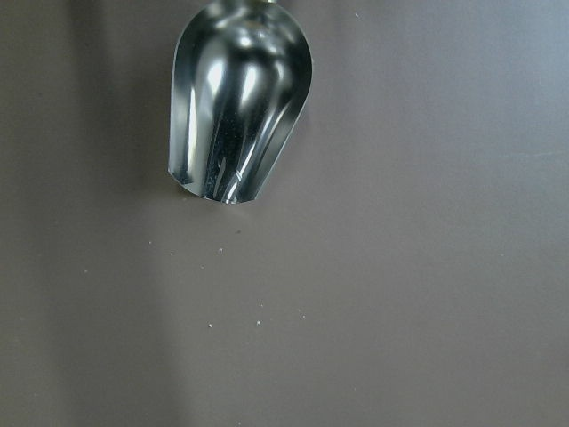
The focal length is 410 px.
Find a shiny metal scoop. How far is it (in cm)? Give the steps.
Position in the image: (242, 77)
Edge pixels: (171, 93), (301, 108)
Size in pixels = √((301 − 171)² + (108 − 93)²) = 131 px
Real size ≈ 9.4 cm
Distance = focal length × real size ÷ size in pixels = 410 × 9.4 ÷ 131 = 29.4 cm
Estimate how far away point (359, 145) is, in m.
0.340
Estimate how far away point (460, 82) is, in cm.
34.6
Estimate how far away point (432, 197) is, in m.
0.350
